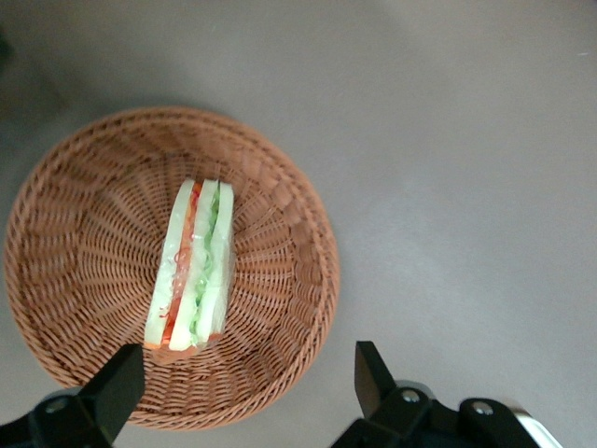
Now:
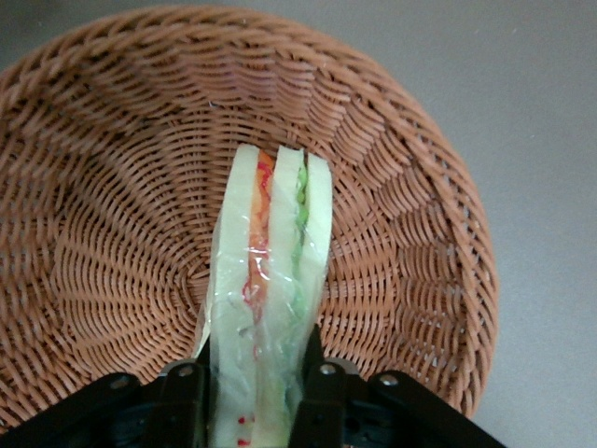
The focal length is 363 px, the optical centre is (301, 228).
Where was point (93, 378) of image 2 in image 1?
[110, 335]
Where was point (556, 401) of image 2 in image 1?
[405, 314]
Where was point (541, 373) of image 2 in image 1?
[394, 297]
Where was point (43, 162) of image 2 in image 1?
[69, 199]
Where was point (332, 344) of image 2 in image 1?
[258, 291]
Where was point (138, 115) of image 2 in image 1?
[124, 165]
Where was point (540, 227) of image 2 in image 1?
[378, 206]
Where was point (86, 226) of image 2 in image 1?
[97, 236]
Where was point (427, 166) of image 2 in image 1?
[286, 179]
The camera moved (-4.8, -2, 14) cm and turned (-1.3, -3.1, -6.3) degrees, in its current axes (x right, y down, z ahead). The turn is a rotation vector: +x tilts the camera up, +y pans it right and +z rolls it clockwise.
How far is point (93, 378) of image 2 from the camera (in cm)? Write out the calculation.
In image 1: (110, 335)
Lens distortion: small
With the camera's turn undone = (110, 335) rotated by (1.3, 3.1, 6.3) degrees = (126, 304)
Shift in y = 304 − 378 = -74 px
Pixels from centre = 304 − 228 = 76 px
Depth = (focal length × move down − pixels from centre × move ahead) ÷ shift = (363 × (-2) − 76 × 14) ÷ (-74) = (-726 − 1064) ÷ (-74) = -1790 ÷ (-74) = 24.2 cm
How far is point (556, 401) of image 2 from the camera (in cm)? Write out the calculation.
In image 1: (405, 314)
Lens distortion: small
With the camera's turn undone = (405, 314) rotated by (1.3, 3.1, 6.3) degrees = (416, 319)
Shift in x = 416 − 556 = -140 px
Pixels from centre = 416 − 301 = 115 px
Depth = (focal length × move right − pixels from centre × move ahead) ÷ shift = (363 × (-4.8) − 115 × 14) ÷ (-140) = (-1742.4 − 1610) ÷ (-140) = -3352.4 ÷ (-140) = 23.9 cm
